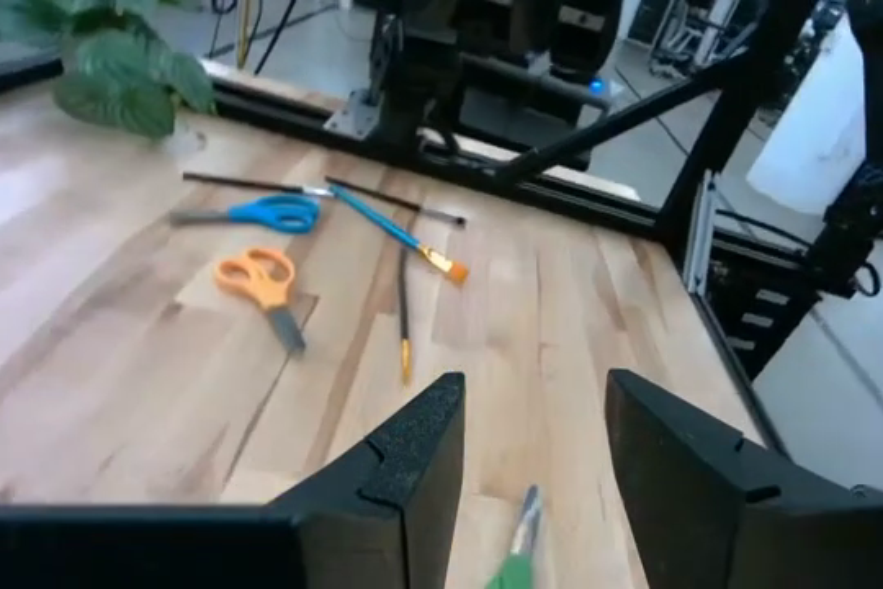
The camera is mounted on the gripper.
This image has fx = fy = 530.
Depth of the blue scissors at [285, 211] from the viewer in millimetres? No need to be exact. Format: JSON

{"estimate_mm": 470}

Tell me the along-axis distance from the gripper's tips to the brush at [448, 267]. Answer in millimetres. No need to be exact. Format: JSON

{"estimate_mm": 365}

Exercise: find the lateral displacement from the fingertips to the blue scissors at [285, 211]. Answer in millimetres. No need to be exact. Format: JSON Count left as positive.

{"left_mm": 193}

does the tool need to go right to center on the brush at [448, 267]
Format: JSON

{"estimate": false}

